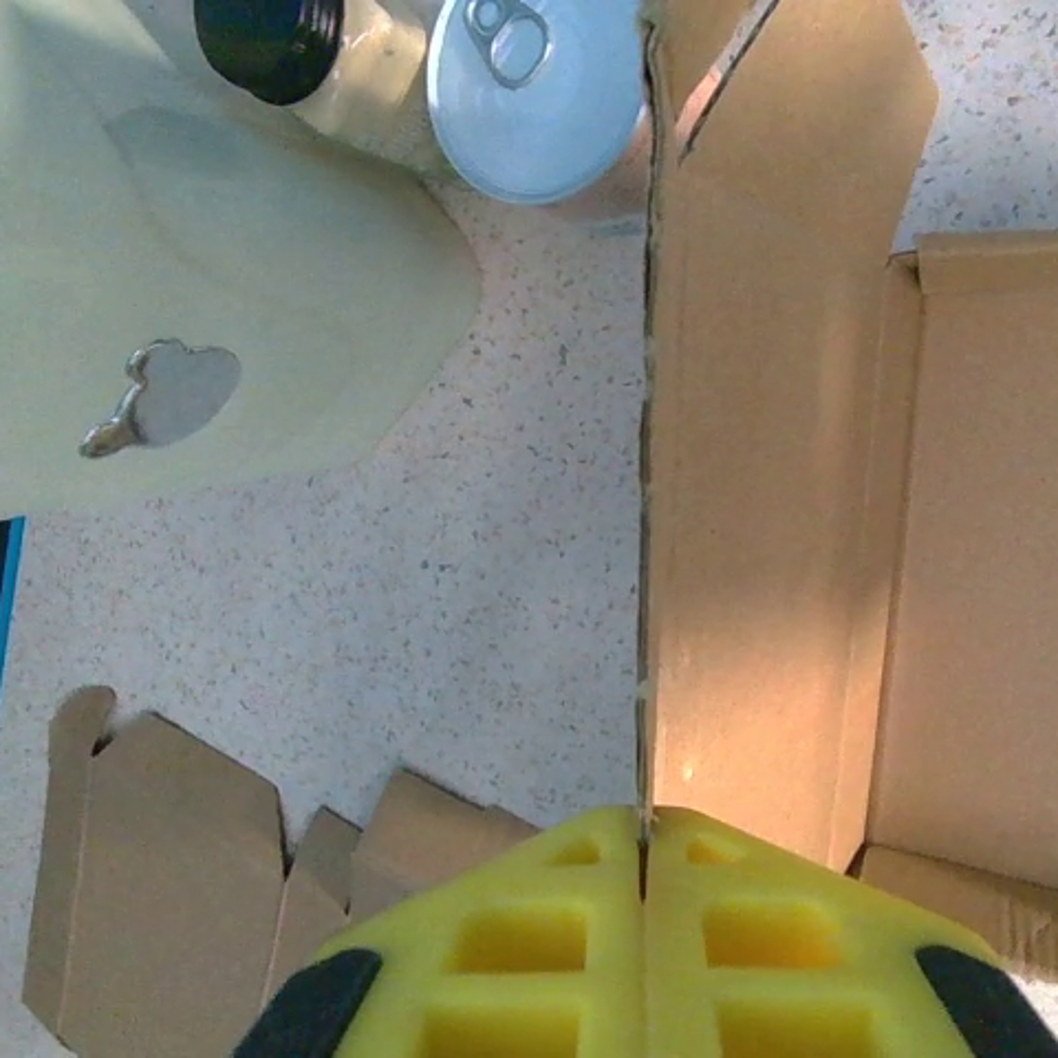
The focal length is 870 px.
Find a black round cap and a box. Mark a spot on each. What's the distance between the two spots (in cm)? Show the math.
Black round cap: pixel (274, 49), depth ≈ 23.0 cm
Box: pixel (990, 494), depth ≈ 25.7 cm
Gap across the image ≈ 23.5 cm
Depth gap = 25.7 - 23.0 = 2.7 cm
Distance = √(gap across the image² + depth gap²) = √(23.5² + 2.7²) = 23.7 cm
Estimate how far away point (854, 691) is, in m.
0.251
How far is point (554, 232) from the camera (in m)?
0.320
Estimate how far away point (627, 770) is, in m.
0.341
